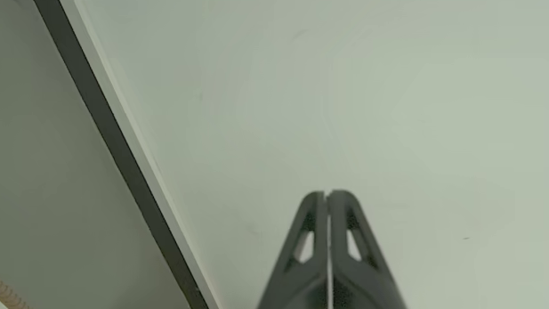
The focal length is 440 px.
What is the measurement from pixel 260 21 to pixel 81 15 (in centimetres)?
26.5

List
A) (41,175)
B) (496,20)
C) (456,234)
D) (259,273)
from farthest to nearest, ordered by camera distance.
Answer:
1. (259,273)
2. (456,234)
3. (41,175)
4. (496,20)

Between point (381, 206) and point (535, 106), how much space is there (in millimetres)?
295

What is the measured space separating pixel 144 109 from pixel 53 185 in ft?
0.589

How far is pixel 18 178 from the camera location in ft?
2.024

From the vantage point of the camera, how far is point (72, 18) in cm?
66.8

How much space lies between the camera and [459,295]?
83.9cm

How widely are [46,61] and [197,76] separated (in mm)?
225

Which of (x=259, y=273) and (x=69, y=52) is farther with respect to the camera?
(x=259, y=273)

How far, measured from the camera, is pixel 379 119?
67.3 centimetres

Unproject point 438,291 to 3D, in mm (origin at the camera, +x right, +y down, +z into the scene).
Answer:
(332, 279, 844)

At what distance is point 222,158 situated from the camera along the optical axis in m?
0.766

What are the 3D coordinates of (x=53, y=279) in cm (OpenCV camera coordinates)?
(-31.9, 18.2, 65.2)

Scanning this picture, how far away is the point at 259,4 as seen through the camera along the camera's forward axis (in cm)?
61.6

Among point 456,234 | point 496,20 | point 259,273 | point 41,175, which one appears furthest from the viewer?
point 259,273

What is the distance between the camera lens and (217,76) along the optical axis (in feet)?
2.252

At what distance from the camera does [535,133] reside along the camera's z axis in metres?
0.634

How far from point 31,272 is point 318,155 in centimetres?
45.1

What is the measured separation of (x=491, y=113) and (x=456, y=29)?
0.144 metres

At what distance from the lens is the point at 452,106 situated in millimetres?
637

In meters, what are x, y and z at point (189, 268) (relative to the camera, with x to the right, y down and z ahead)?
(-0.175, 0.239, 0.920)

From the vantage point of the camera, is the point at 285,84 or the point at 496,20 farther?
the point at 285,84

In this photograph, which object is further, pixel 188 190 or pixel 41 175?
pixel 188 190
